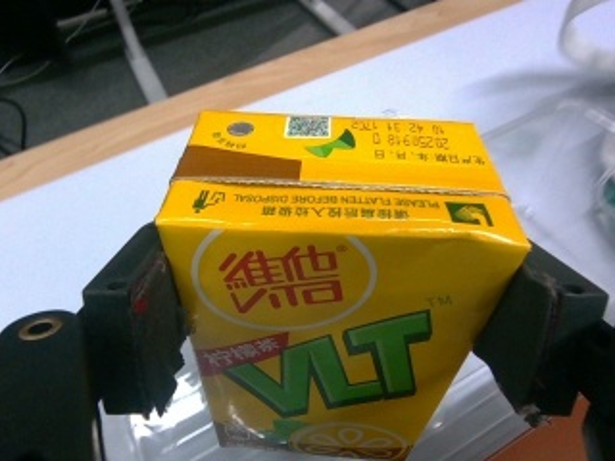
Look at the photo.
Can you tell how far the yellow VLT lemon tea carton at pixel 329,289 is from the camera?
about 0.09 metres
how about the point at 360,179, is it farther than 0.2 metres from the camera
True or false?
false
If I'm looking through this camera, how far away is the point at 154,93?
about 1.37 metres
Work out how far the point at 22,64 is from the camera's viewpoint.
about 1.52 metres
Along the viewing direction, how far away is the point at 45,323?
about 0.07 metres
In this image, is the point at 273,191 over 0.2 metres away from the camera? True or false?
false
